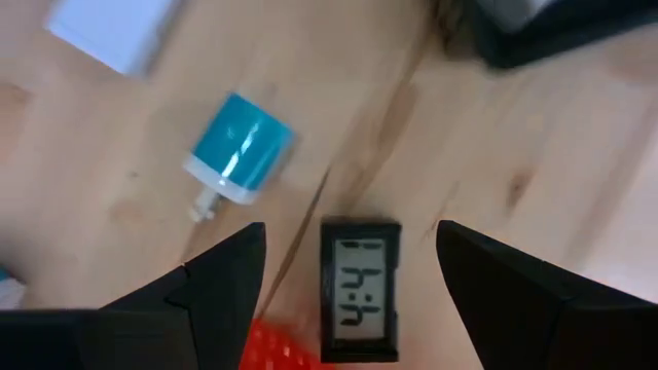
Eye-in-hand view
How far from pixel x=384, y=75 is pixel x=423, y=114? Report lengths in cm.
2.5 centimeters
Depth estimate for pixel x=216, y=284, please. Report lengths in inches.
2.7 inches
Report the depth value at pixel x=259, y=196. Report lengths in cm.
15.4 centimeters
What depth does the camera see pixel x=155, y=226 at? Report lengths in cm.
15.4 centimeters
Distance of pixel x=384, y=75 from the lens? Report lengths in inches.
5.9 inches
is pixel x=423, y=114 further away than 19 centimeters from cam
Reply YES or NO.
NO
